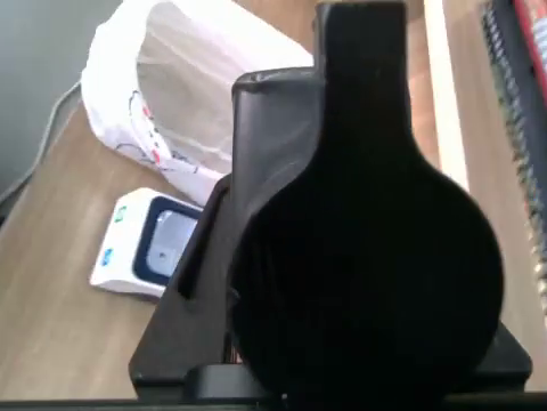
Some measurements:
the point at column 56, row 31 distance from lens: 112.2 cm
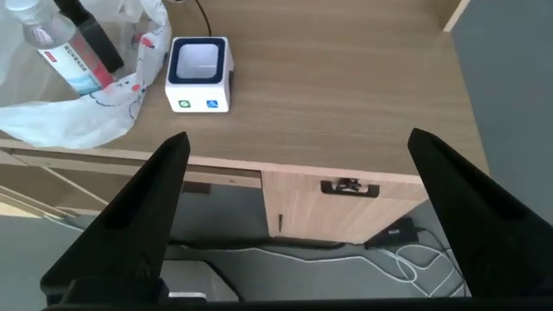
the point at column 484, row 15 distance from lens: 183.5 cm
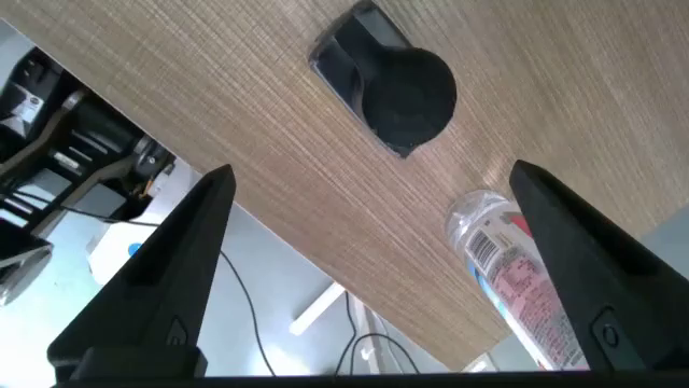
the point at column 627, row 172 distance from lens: 27.9 cm
